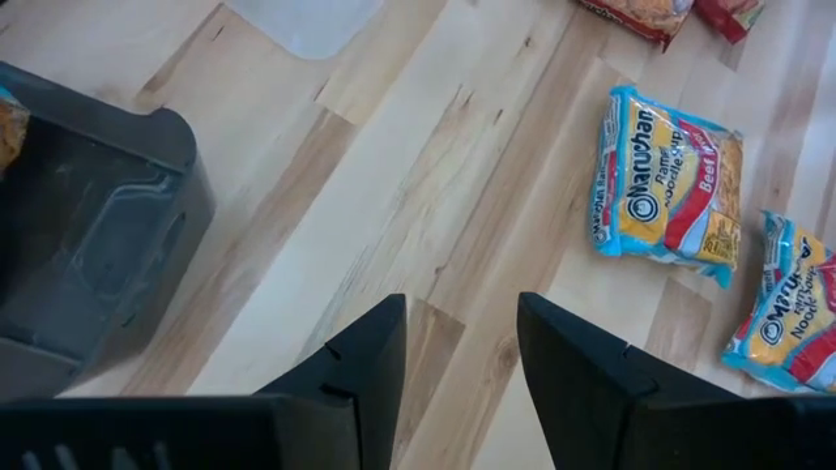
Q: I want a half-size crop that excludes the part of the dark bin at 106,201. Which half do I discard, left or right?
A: Left
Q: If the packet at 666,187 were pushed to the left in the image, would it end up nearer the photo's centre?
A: Yes
